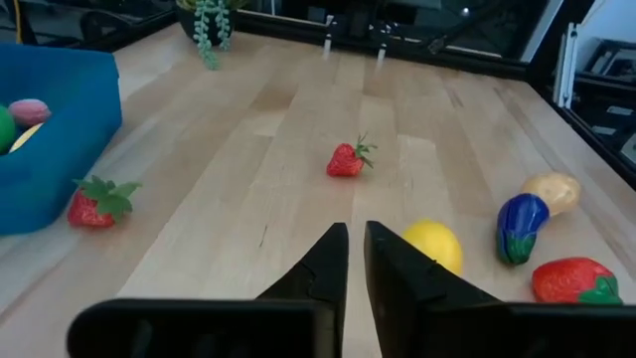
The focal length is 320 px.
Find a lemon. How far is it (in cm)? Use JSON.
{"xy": [427, 235], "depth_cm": 21.7}
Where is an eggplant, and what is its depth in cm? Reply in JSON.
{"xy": [524, 213], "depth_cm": 26.4}
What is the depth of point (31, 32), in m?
2.24
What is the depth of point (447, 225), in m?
0.28
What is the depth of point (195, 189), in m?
0.27
